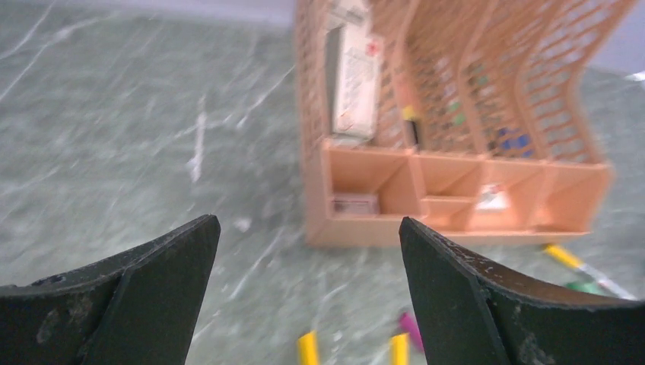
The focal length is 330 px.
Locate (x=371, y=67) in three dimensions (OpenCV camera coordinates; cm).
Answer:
(5.5, -12.9, 36.0)

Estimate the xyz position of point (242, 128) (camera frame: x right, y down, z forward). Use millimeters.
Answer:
(-88, -61, 362)

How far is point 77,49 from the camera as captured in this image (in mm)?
352

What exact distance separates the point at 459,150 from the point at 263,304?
280mm

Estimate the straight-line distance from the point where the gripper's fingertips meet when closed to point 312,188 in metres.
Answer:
0.161

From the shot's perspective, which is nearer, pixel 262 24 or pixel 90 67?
pixel 90 67

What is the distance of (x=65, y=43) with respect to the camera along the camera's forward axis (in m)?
0.352

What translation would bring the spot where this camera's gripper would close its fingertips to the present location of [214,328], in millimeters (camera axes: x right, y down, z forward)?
(-84, 103, 126)

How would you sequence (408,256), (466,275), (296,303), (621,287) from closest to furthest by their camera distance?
(466,275) → (408,256) → (296,303) → (621,287)

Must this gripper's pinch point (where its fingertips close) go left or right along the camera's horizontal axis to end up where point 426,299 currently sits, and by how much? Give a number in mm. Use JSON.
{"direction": "right", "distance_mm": 42}

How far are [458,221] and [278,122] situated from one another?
227mm

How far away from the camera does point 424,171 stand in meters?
0.323

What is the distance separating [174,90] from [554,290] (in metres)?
0.383

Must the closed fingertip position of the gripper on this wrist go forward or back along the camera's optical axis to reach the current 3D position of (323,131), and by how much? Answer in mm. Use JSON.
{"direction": "forward", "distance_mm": 132}

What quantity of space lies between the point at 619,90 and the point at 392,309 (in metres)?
0.636

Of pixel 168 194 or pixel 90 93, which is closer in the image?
pixel 168 194

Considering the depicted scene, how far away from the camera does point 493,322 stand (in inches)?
2.77

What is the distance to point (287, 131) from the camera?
37.6cm

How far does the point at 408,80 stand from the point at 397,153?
8.04 inches

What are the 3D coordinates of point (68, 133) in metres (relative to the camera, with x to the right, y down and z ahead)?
(-0.243, -0.049, 0.312)

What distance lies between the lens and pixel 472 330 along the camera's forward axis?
80 mm

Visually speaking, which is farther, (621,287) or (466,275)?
(621,287)

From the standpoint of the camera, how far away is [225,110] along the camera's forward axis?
367 mm

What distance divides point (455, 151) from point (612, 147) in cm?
33.6

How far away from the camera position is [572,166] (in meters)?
0.344

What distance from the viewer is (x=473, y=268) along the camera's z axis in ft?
0.287

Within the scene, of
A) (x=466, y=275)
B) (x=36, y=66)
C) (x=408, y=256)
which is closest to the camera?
(x=466, y=275)
